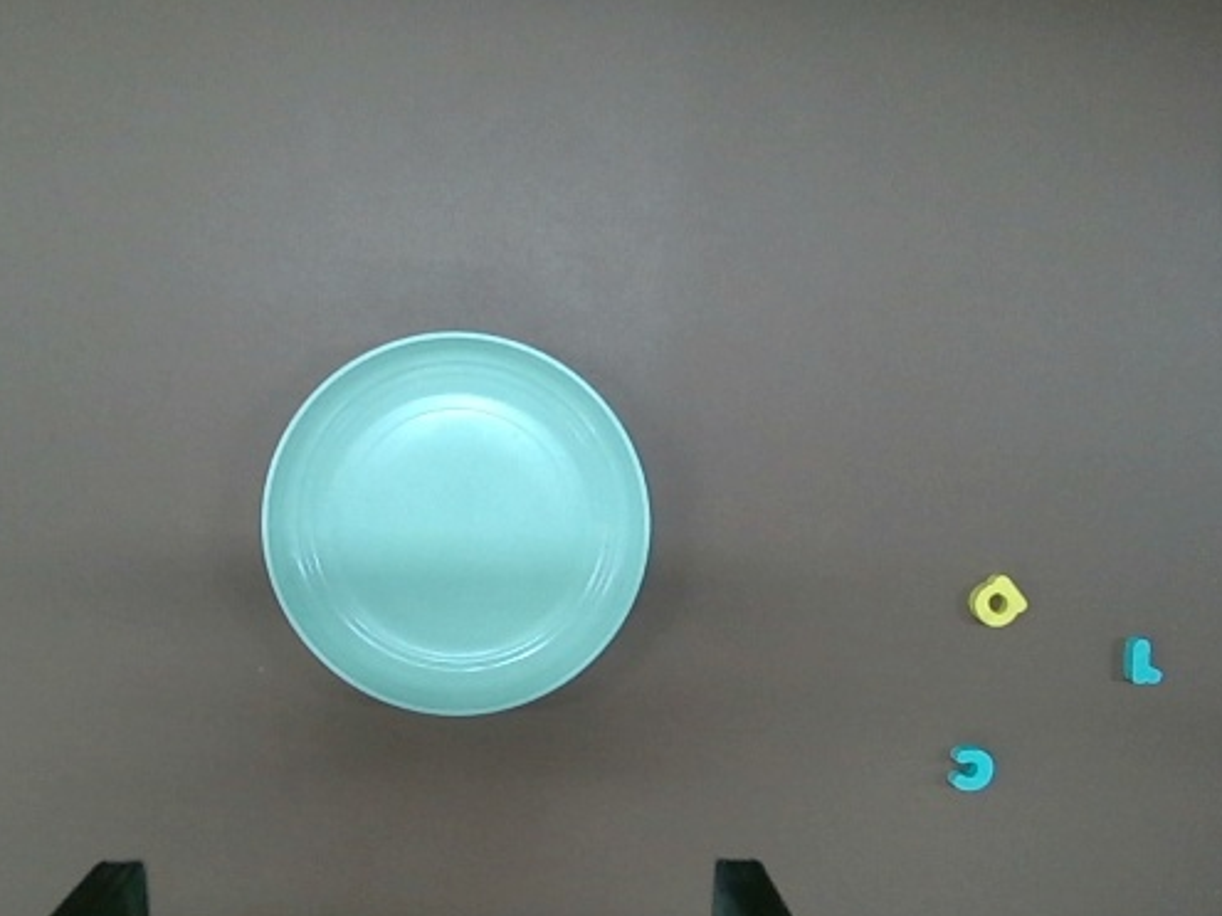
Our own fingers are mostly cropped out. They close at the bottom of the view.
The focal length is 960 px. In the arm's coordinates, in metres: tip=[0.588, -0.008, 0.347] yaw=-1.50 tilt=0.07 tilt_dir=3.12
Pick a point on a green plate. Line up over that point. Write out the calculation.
Green plate: pixel (455, 509)
Spot straight below the gripper: (478, 534)
Offset right in the picture ≈ -0.012 m
Offset up in the picture ≈ 0.013 m
Picture right, in the arm's axes = (cos(yaw), sin(yaw)) = (cos(-1.50), sin(-1.50)) = (0.071, -0.997)
Picture up, in the arm's axes = (-sin(yaw), cos(yaw)) = (0.997, 0.071)
Move = offset right × picture right + offset up × picture up = -0.012 × (0.071, -0.997) + 0.013 × (0.997, 0.071) = (0.012, 0.013) m
Target = tip + move = (0.588, -0.008) + (0.012, 0.013) = (0.600, 0.005) m
Distance to move = √(0.012² + 0.013²) = 0.018 m
Lined up before moving (within 0.02 m)? 0.018 < 0.02, so yes
